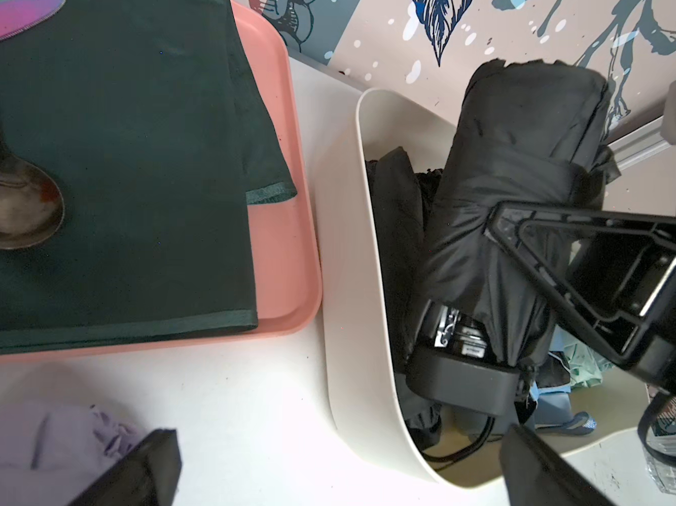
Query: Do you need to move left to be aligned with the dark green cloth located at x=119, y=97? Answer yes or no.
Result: yes
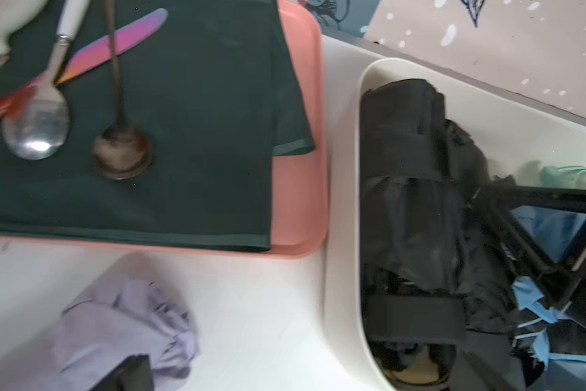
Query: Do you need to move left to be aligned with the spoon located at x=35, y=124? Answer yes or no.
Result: yes
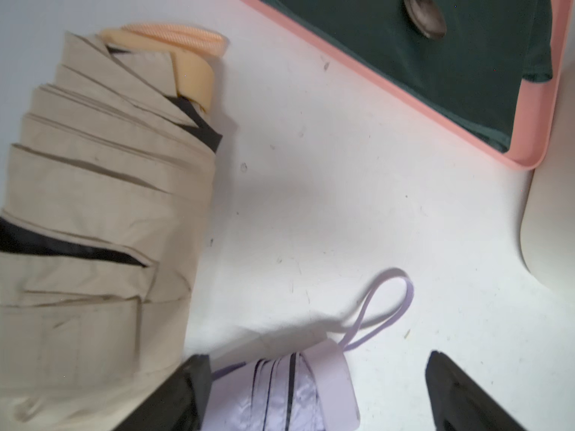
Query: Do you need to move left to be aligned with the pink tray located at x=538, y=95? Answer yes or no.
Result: no
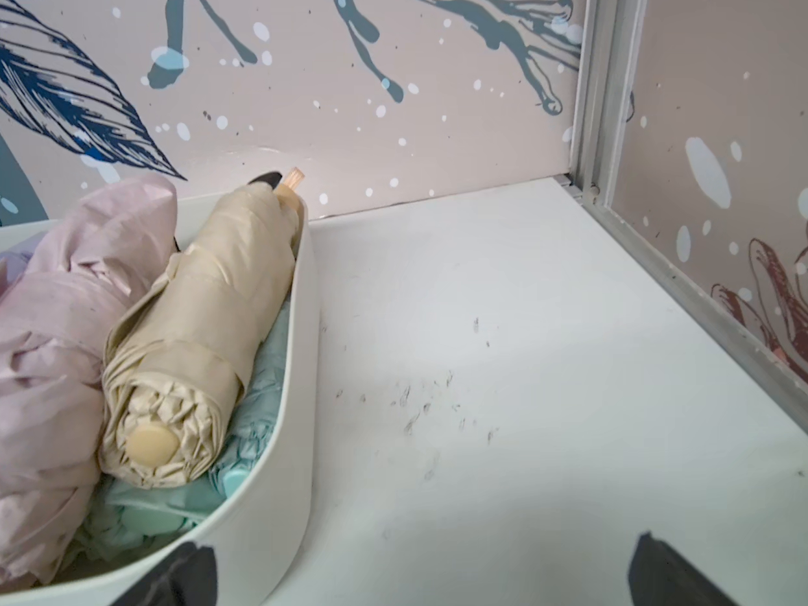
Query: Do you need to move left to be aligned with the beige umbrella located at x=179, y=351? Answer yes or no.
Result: yes
